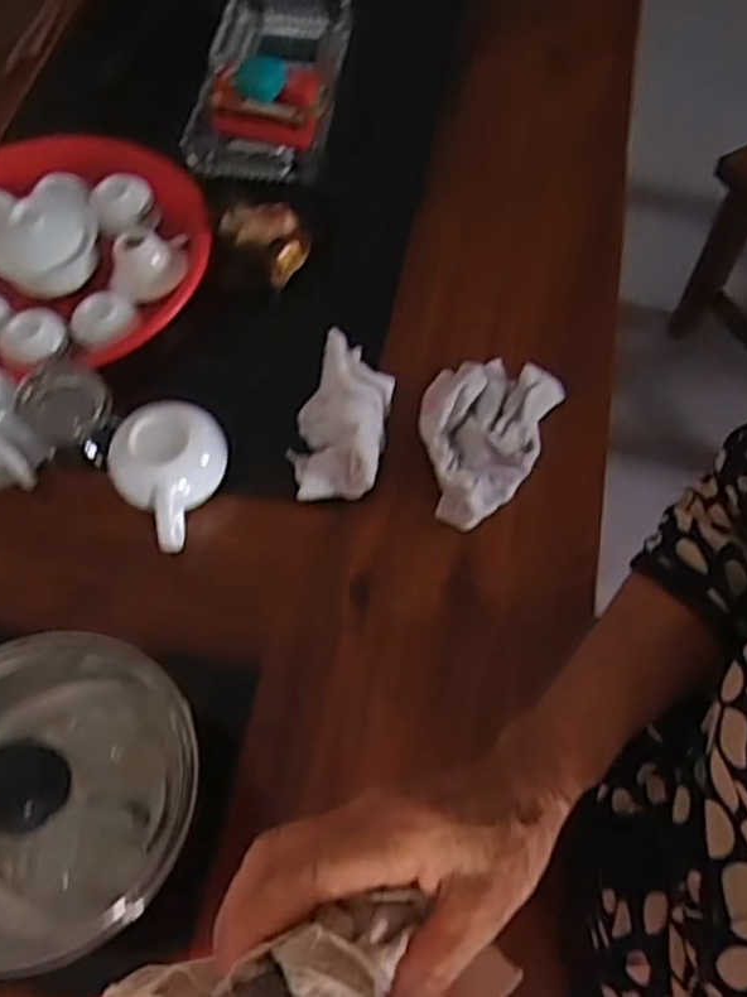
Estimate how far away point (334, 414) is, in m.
0.571
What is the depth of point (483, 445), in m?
0.586
